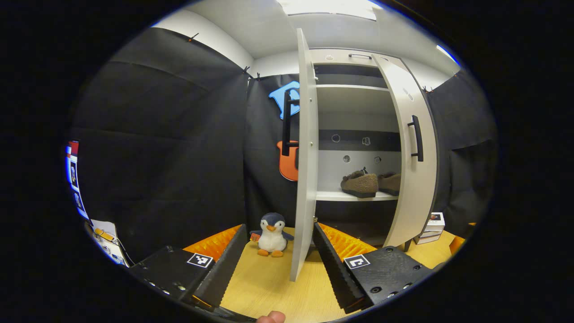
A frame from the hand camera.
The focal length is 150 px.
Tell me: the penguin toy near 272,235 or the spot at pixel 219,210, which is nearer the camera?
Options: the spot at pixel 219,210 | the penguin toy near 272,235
the penguin toy near 272,235
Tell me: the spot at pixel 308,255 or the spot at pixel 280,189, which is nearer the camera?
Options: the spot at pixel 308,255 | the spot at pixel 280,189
the spot at pixel 308,255
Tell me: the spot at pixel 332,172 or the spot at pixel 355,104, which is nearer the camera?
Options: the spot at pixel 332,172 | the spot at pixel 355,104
the spot at pixel 355,104
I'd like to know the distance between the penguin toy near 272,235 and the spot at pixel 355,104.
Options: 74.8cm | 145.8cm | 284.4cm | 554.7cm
74.8cm
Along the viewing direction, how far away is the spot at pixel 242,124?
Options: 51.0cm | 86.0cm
86.0cm
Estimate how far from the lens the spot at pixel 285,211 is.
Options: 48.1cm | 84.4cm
84.4cm
